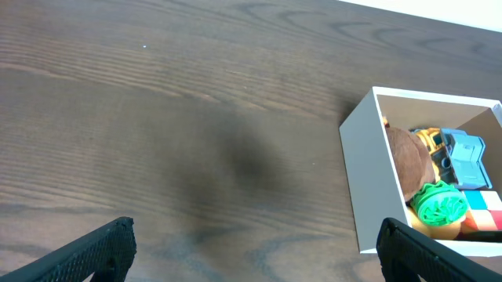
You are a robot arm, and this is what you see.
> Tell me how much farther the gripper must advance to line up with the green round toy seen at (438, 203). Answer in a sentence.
Counting only the direction the gripper points, the green round toy seen at (438, 203) is ahead of the jaw tips by 14.9 cm.
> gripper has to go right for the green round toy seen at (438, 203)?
Yes.
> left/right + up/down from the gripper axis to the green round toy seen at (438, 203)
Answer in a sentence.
The in-plane displacement from the gripper axis to the green round toy seen at (438, 203) amounts to 20.4 cm right and 11.1 cm down.
